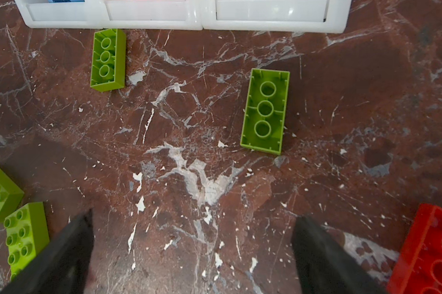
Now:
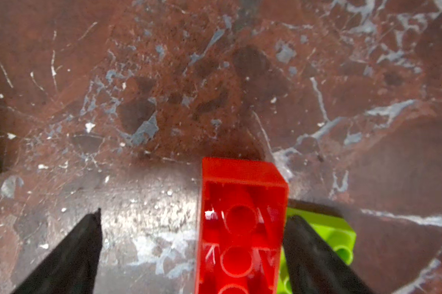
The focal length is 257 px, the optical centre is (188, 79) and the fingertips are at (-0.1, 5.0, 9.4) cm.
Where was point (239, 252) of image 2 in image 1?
out of view
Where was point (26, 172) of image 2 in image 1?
[293, 157]
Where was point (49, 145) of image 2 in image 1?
[313, 150]
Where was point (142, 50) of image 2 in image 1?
[392, 126]
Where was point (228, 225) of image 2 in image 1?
out of view
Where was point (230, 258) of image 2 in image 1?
[438, 269]
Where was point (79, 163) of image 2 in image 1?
[328, 168]
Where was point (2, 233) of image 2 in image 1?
[262, 183]
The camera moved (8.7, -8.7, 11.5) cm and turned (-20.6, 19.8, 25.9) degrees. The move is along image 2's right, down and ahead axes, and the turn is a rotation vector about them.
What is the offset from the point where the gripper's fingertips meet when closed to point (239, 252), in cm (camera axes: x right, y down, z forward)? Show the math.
In image 1: out of view, so can't triangulate
Depth by eye ≈ 10.1 cm
Right of the camera ≈ 2.0 cm
Down from the camera ≈ 6.4 cm
From the fingertips = (right, down, depth) - fingertips = (2.0, 6.4, 10.1) - (-0.1, 5.0, 9.4) = (2.1, 1.4, 0.7) cm
Between the fingers? maybe
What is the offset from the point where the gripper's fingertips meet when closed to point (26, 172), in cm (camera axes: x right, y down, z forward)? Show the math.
In image 1: (293, 157)
Lens distortion: small
Without the rotation = (293, 157) rotated by (20.6, -19.8, -25.9) degrees = (201, 33)
Parallax in x = 201 - 26 = 175 px
Pixels from centre = 201 - 188 = 13 px
Depth = (focal length · move right - pixels from centre · move ahead) / parallax = (257 · 8.7 - 13 · 11.5) / 175 = (2235.9 - 149.5) / 175 = 2086.4 / 175 = 11.9 cm
Right of the camera ≈ -7.5 cm
Down from the camera ≈ 4.0 cm
From the fingertips = (right, down, depth) - fingertips = (-7.5, 4.0, 11.9) - (-0.1, 5.0, 9.4) = (-7.4, -1.0, 2.5) cm
Between the fingers? no
